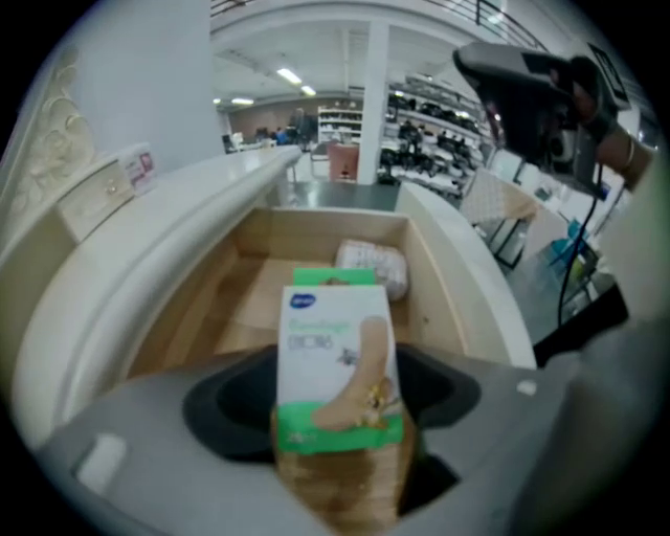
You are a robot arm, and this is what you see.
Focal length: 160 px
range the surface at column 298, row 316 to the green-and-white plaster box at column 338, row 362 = 0.035 m.
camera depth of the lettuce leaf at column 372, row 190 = Not in frame.
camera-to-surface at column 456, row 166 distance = 1.751 m.
